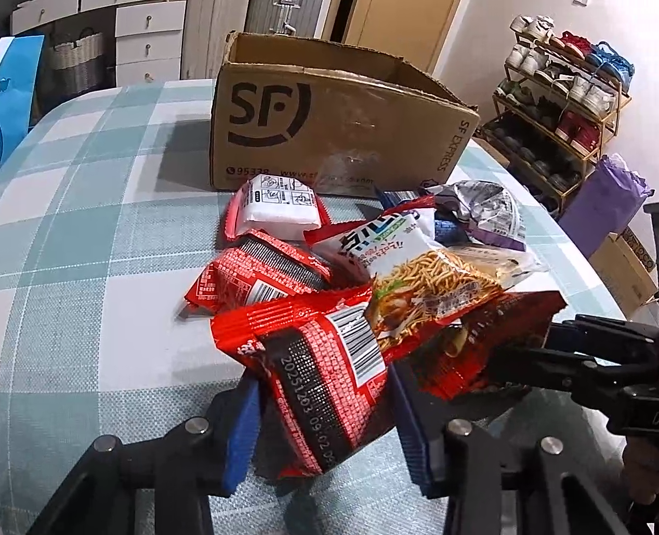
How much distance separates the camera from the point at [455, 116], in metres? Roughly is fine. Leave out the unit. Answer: 0.28
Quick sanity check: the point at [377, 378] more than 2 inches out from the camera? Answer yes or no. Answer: Yes
